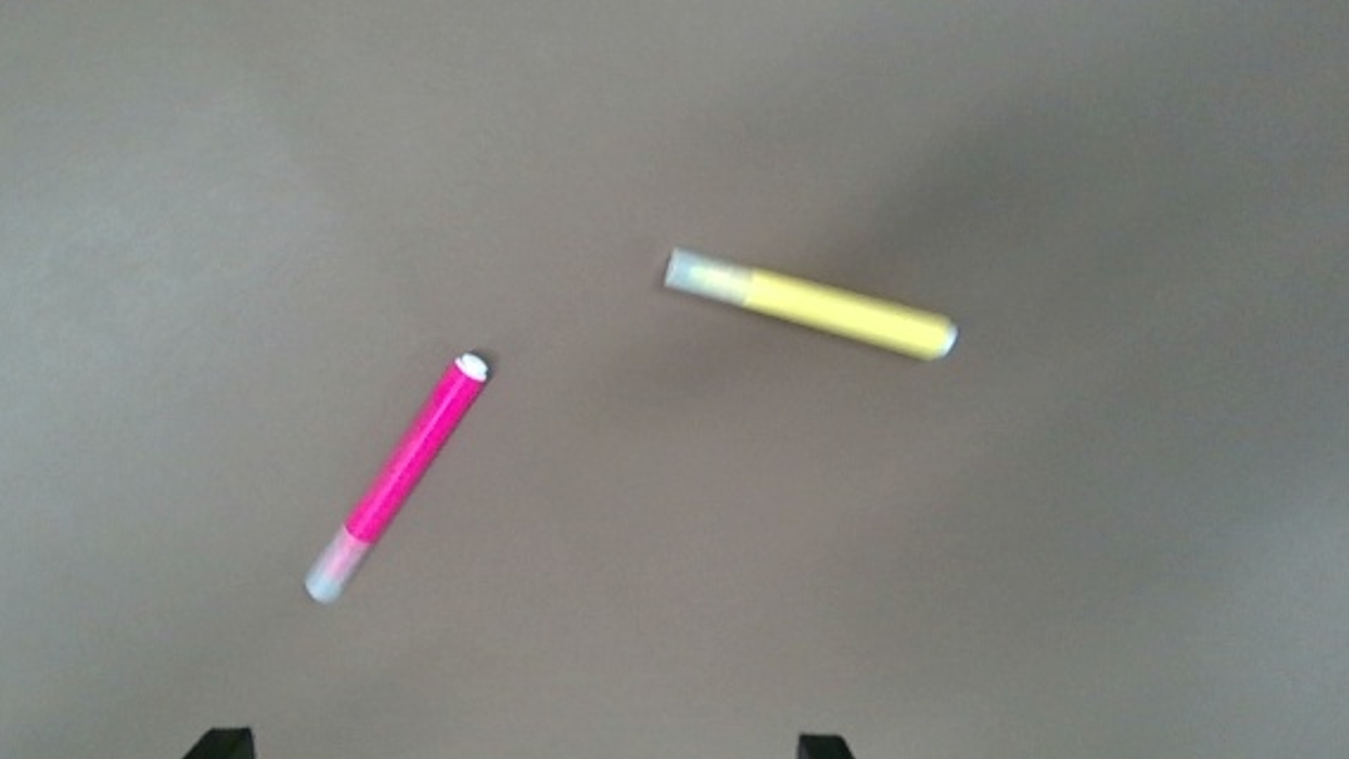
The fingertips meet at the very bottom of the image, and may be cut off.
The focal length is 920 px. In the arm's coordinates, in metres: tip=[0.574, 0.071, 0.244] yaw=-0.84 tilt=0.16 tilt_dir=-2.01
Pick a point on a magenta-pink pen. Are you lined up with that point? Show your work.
Magenta-pink pen: at (461, 385)
Going straight down, the gripper lands at: (528, 407)
Error right in the image: about -0.029 m
Error up in the image: about 0.013 m
Image right, in the arm's axes = (cos(yaw), sin(yaw)) = (cos(-0.84), sin(-0.84)) = (0.667, -0.745)
Image up, in the arm's axes = (-sin(yaw), cos(yaw)) = (0.745, 0.667)
Move = error right * image right + error up * image up = -0.029 * (0.667, -0.745) + 0.013 * (0.745, 0.667) = (-0.010, 0.030) m
Goal = tip + move = (0.574, 0.071) + (-0.010, 0.030) = (0.564, 0.101) m
Length of the move = sqrt((-0.010)^2 + 0.030^2) = 0.032 m
Lined up (within 0.02 m)? 0.032 >= 0.02, so no
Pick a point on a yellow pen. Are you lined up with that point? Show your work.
Yellow pen: at (909, 330)
Going straight down, the gripper lands at: (528, 407)
Error right in the image: about 0.170 m
Error up in the image: about 0.032 m
Image right, in the arm's axes = (cos(yaw), sin(yaw)) = (cos(-0.84), sin(-0.84)) = (0.667, -0.745)
Image up, in the arm's axes = (-sin(yaw), cos(yaw)) = (0.745, 0.667)
Move = error right * image right + error up * image up = 0.170 * (0.667, -0.745) + 0.032 * (0.745, 0.667) = (0.137, -0.105) m
Goal = tip + move = (0.574, 0.071) + (0.137, -0.105) = (0.711, -0.034) m
Length of the move = sqrt(0.137^2 + (-0.105)^2) = 0.173 m
Lined up (within 0.02 m)? 0.173 >= 0.02, so no
